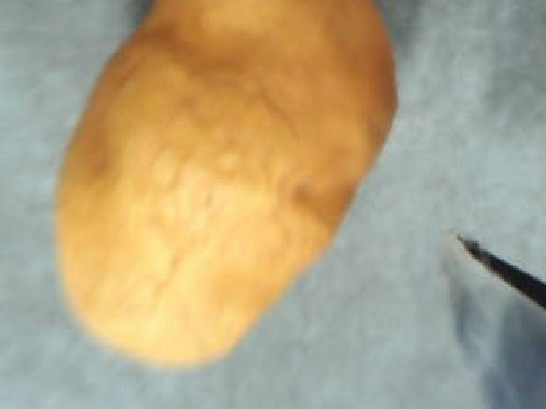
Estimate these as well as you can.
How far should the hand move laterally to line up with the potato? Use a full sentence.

With respect to the gripper tips, the lateral displacement of the potato is 0.4cm to the right.

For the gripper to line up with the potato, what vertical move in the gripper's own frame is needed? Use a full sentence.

Aligning the fingers with the potato, as seen in the wrist camera, takes a vertical move of 2.7cm up.

